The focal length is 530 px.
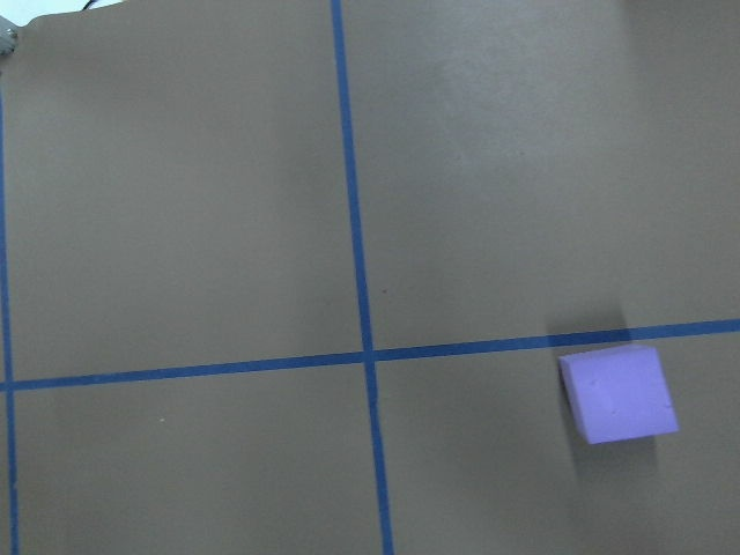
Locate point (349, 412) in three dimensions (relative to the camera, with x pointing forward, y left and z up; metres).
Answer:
(0.510, 0.020, -0.131)

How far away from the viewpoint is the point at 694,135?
1.519 ft

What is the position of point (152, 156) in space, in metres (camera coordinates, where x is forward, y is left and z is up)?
(0.573, 0.235, 0.128)

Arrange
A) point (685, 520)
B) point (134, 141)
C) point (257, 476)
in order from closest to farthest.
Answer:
point (685, 520)
point (257, 476)
point (134, 141)

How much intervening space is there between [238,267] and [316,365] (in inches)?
5.11

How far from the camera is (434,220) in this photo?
0.508 m

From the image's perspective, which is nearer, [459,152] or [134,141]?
[459,152]

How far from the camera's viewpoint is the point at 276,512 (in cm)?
52.3

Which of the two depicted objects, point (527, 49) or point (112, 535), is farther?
point (112, 535)

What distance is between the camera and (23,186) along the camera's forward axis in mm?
608

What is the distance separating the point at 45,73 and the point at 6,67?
0.174ft

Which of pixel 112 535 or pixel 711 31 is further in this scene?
pixel 112 535

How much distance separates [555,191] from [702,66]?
162mm

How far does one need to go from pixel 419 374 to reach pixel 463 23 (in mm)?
335

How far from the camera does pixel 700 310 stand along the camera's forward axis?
45.6cm

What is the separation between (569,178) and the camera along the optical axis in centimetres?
48.4

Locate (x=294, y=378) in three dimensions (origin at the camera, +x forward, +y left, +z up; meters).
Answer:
(0.523, 0.075, -0.101)

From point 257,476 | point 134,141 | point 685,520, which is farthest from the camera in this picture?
point 134,141

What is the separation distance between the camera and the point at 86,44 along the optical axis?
0.581m

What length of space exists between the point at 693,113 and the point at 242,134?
1.388ft

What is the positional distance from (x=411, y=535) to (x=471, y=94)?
417mm

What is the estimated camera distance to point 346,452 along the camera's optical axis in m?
0.510

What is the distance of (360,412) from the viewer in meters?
0.506
